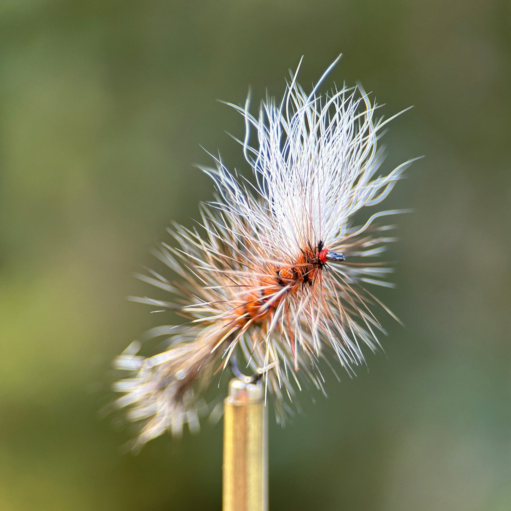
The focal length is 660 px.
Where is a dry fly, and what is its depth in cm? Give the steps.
Pixel: (271, 263)
Edge pixels: (136, 447), (369, 98)
Apparent size = √((369 - 136)² + (447 - 98)²) = 420 px
Physical size ≈ 2.8 cm
Distance = focal length · physical size / apparent size = 660 · 2.8 / 420 = 4.4 cm
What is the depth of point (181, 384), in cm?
4.4
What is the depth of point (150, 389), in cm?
4.5
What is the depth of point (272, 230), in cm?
4.2
